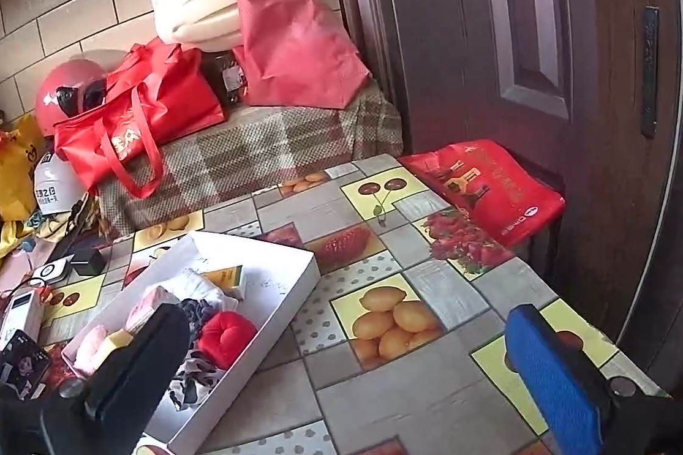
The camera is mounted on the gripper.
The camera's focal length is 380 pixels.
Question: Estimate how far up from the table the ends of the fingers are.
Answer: The tips are 22.7 cm up.

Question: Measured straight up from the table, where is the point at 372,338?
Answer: Its height is 0.0 cm.

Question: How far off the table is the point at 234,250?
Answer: It's 2.1 cm up.

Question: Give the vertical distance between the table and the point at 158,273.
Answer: Its height is 2.3 cm.

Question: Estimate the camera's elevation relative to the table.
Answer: The camera is at 32.3 cm.

